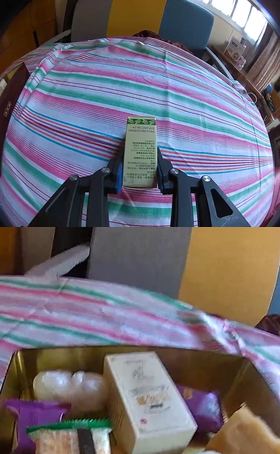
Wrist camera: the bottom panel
(1) i need the depth for point (68, 286)
Use centimeters.
Solution: About 46.0 centimetres from the camera.
(2) how much further is point (10, 263) than point (175, 418) from the cam
Use centimeters.
Solution: Approximately 94.9 centimetres.
(3) Please determine how far apart point (127, 366) and point (175, 418) are. Use centimeters.
Solution: Looks like 6.7 centimetres.
(4) Along the viewing direction, how far away is point (127, 366)? Use centimeters.
Solution: Point (127, 366) sits about 21.8 centimetres away.
(5) What's the camera depth reading for point (27, 266)? Use centimeters.
Solution: 128.6 centimetres or so.
(6) I'd like to know the distance between point (27, 266) and point (68, 286). Use centimeters.
Solution: Best guess: 102.8 centimetres.
(7) Depth reading at point (38, 408)? Use centimeters.
Solution: It's roughly 17.5 centimetres from the lens.
